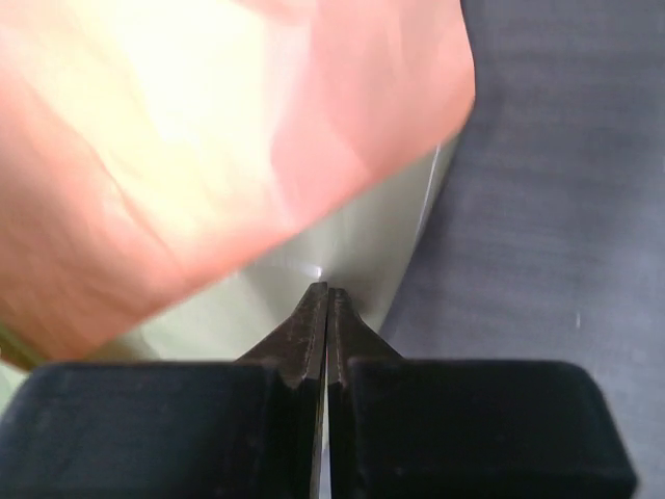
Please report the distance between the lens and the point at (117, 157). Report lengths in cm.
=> 19.2 cm
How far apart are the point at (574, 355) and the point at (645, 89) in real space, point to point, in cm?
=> 9.1 cm
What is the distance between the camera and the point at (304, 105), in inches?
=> 6.1 in
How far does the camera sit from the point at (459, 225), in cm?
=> 15.2 cm
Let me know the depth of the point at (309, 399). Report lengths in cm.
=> 5.7 cm
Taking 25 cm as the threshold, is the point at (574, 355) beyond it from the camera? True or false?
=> false
